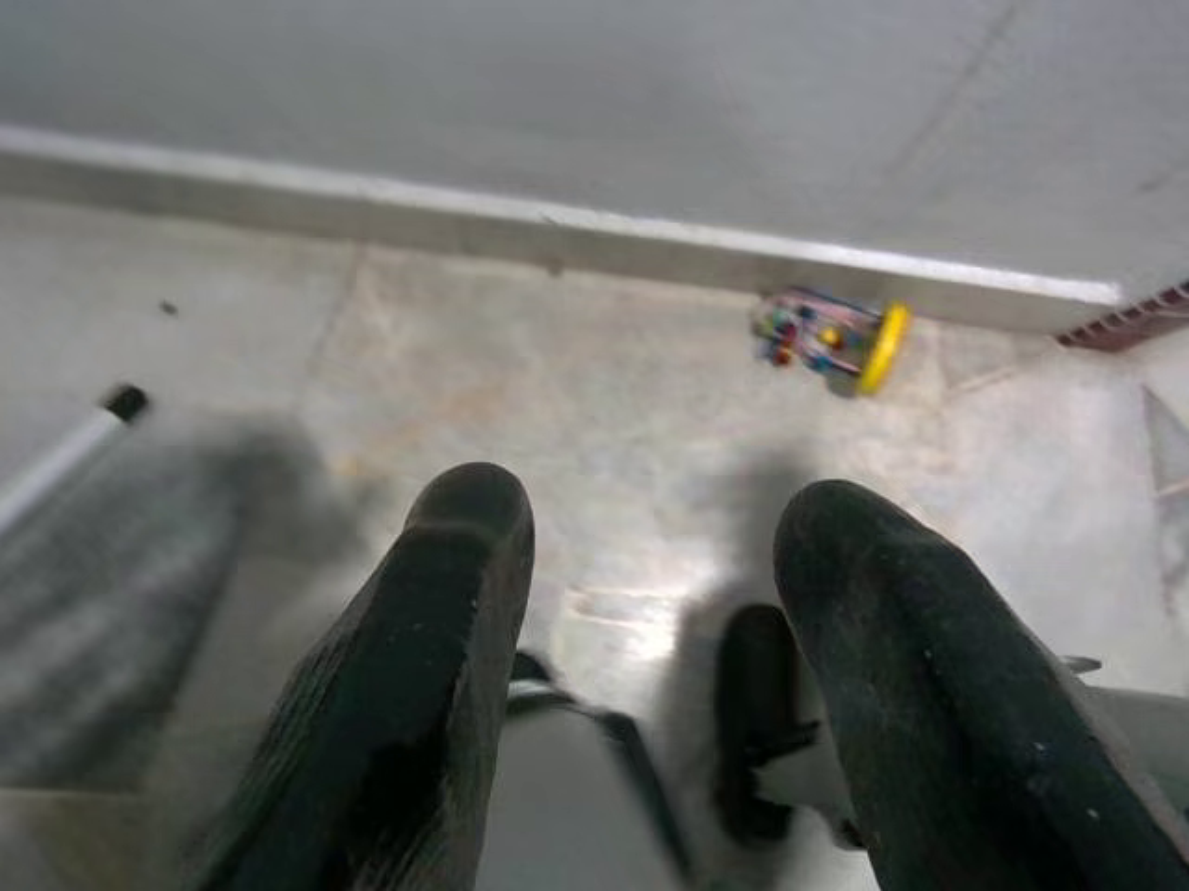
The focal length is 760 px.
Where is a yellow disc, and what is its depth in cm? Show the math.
Location: (898, 314)
Edge pixels: (866, 393), (902, 304)
Apparent span = sqrt((902 - 866)^2 + (393 - 304)^2) = 96 px
Actual span ≈ 8.0 cm
Distance = focal length * actual span / apparent span = 760 * 8.0 / 96 = 63.3 cm
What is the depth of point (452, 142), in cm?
53.7
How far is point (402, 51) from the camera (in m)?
0.448
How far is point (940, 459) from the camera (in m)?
0.704
